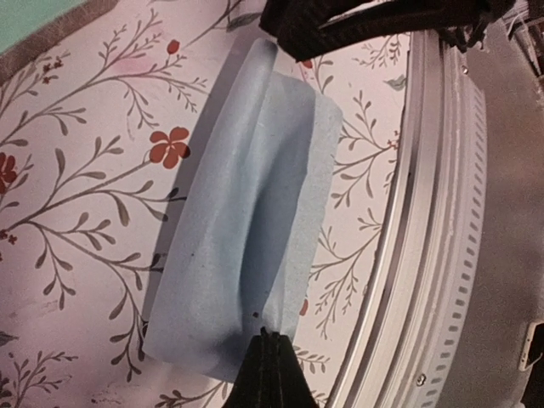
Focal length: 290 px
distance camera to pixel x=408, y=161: 173 millimetres
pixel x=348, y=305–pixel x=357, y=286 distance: 12 millimetres
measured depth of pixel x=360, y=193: 153 millimetres
